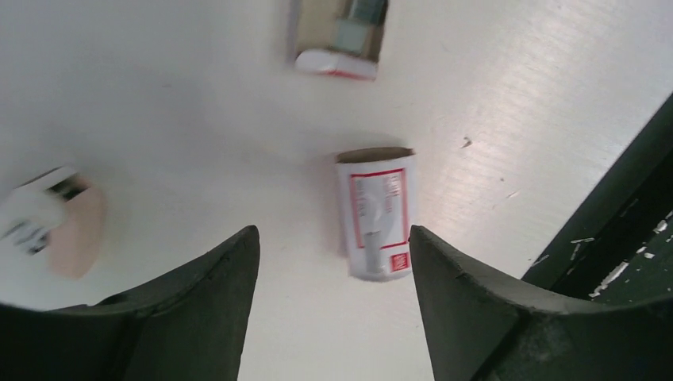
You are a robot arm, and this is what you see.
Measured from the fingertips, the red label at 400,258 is 4.9 cm away.
